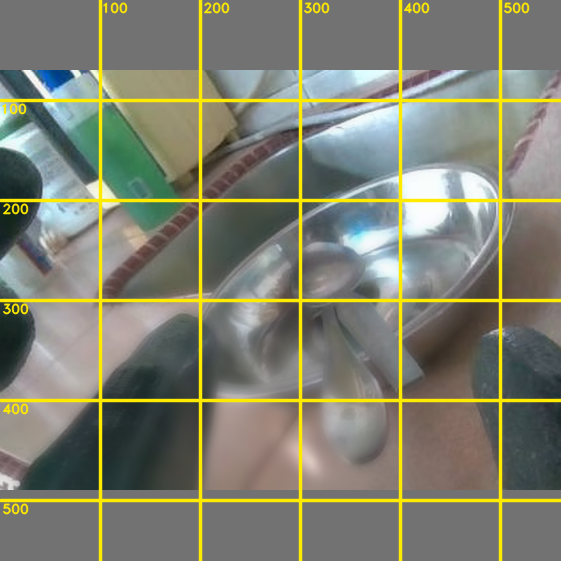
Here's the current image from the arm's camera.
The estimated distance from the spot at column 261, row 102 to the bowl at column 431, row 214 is 567 millimetres.
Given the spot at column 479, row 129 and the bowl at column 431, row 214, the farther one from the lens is the spot at column 479, row 129.
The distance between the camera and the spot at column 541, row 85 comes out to 436 millimetres.
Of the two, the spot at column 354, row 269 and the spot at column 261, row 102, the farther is the spot at column 261, row 102.
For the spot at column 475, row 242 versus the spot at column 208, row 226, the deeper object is the spot at column 208, row 226.
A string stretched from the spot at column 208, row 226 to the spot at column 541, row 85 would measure 359 millimetres.
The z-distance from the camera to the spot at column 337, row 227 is 260 millimetres.
